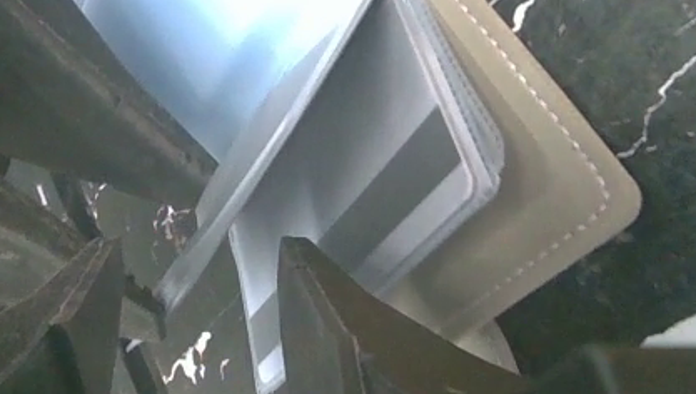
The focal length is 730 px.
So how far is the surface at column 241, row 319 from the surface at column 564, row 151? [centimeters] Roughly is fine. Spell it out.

twelve centimetres

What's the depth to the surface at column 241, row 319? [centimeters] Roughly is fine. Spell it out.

twenty-two centimetres

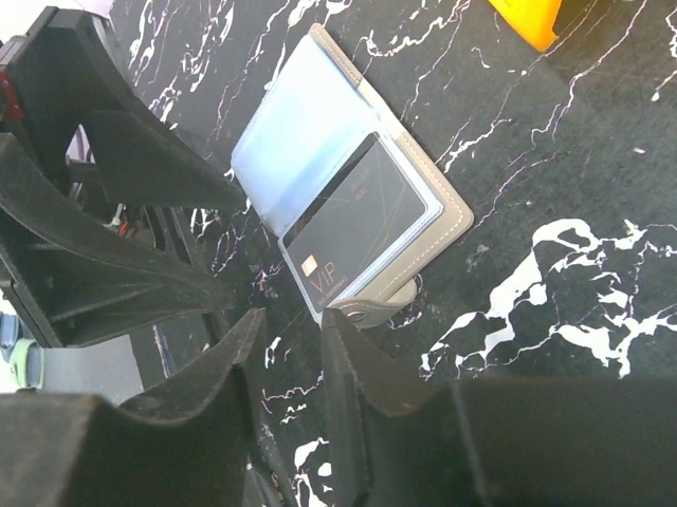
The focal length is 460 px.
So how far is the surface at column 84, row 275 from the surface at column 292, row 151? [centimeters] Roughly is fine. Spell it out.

thirteen centimetres

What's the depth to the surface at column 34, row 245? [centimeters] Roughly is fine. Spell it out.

sixteen centimetres

